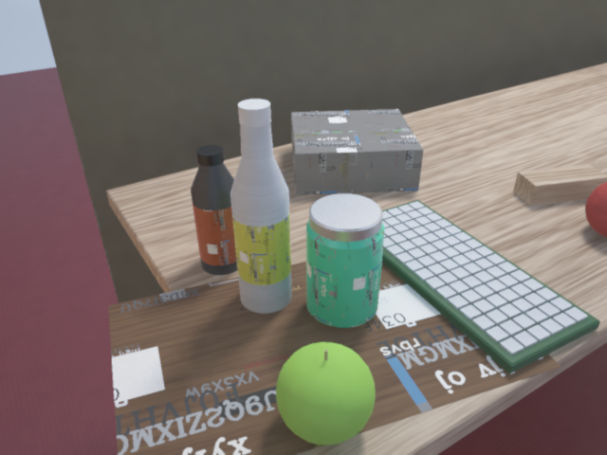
the box at pixel <354, 152> depth estimate - 77.9 cm
distance camera to the jar at pixel <343, 260> - 50.4 cm
straight-line distance the block at pixel <558, 184> to the bottle at pixel <213, 211> - 51.1 cm
camera depth of pixel <87, 211> - 233.4 cm
the block at pixel <558, 184> compared to the bottle at pixel <213, 211>, nearer - the bottle
